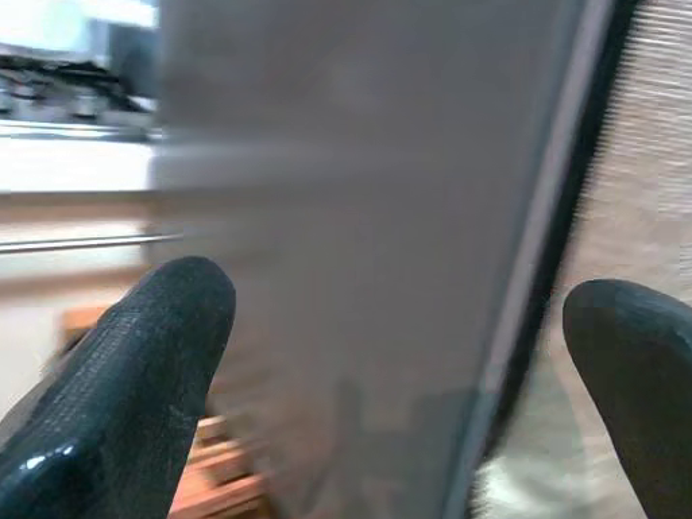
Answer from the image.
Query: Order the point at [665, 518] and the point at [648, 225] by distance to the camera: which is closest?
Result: the point at [665, 518]
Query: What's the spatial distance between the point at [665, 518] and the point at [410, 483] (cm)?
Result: ~20.1 centimetres
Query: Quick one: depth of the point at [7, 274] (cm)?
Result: ~50.5 centimetres
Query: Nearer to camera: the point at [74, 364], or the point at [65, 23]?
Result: the point at [74, 364]
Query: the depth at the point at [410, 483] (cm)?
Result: ~26.2 centimetres
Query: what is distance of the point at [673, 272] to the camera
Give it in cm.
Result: ~18.0 centimetres
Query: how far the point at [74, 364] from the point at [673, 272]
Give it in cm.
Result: ~18.1 centimetres
